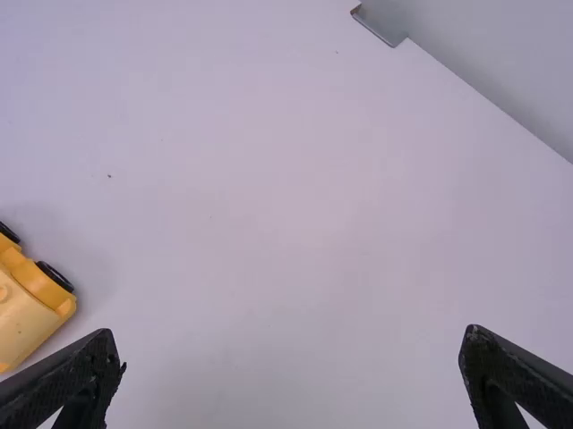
<question>Sideways distance, fingertips to the yellow block assembly? Roughly is fine. Use a full sentence.</question>
<answer>To line the gripper up with the yellow block assembly, it needs to move 139 millimetres to the left.</answer>
<question>Along the gripper's forward direction, how far do the fingertips have left to the yellow block assembly? Roughly is fine. Use a full sentence.</question>
<answer>In the gripper's forward direction, the gap from the tips to the yellow block assembly measures 82 millimetres.</answer>
